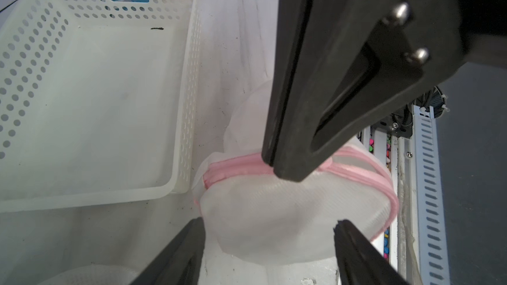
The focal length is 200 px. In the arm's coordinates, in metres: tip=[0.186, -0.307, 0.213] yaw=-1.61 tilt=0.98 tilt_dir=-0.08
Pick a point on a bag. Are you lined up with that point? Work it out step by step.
Bag: pixel (270, 218)
Spot straight below the gripper: (269, 231)
Gap right in the picture ~ 0.001 m
Gap up in the picture ~ 0.007 m
Picture right, in the arm's axes = (cos(yaw), sin(yaw)) = (cos(-1.61), sin(-1.61)) = (-0.039, -0.999)
Picture up, in the arm's axes = (-sin(yaw), cos(yaw)) = (0.999, -0.039)
Move = gap right * picture right + gap up * picture up = 0.001 * (-0.039, -0.999) + 0.007 * (0.999, -0.039) = (0.007, -0.001) m
Goal = tip + move = (0.186, -0.307) + (0.007, -0.001) = (0.193, -0.308) m
Distance to move = sqrt(0.007**2 + (-0.001)**2) = 0.007 m
Lined up (within 0.02 m)? 0.007 < 0.02, so yes
